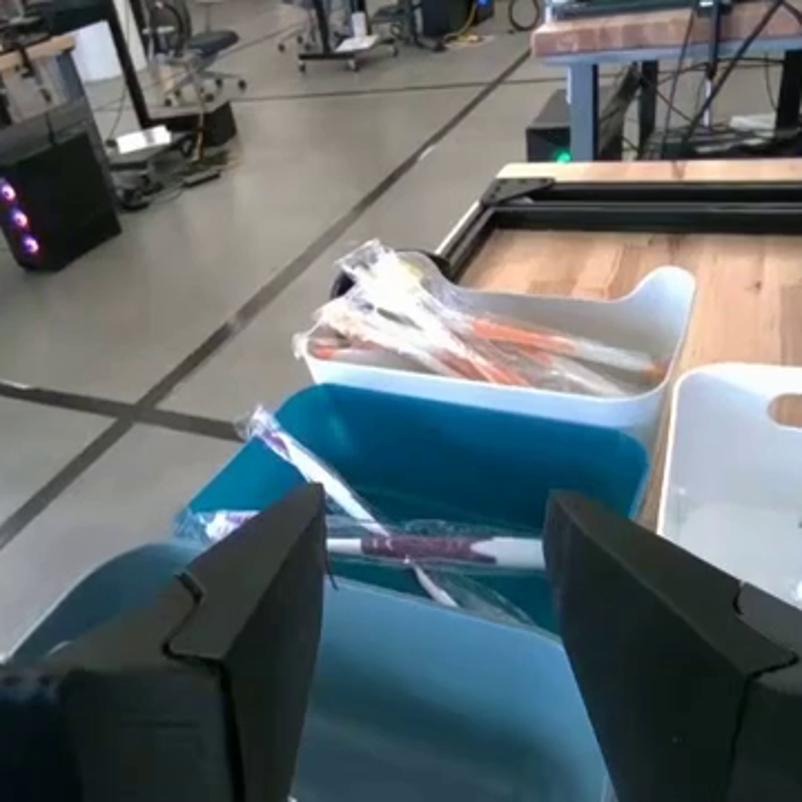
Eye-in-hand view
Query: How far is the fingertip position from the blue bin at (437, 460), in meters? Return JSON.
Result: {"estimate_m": 0.273}
